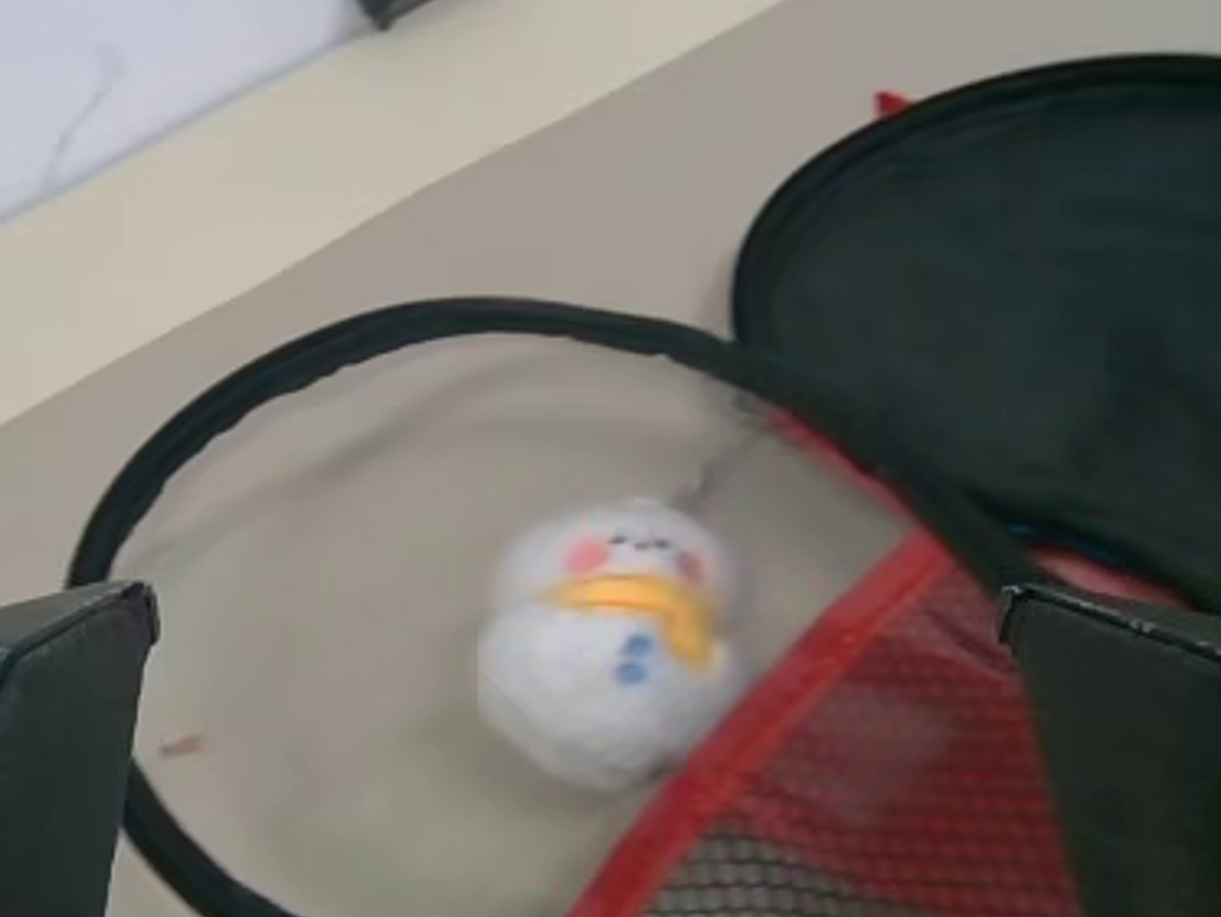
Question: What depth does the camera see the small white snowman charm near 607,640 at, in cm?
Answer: Around 25.4 cm

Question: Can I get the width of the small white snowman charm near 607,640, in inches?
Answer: Around 2.1 in

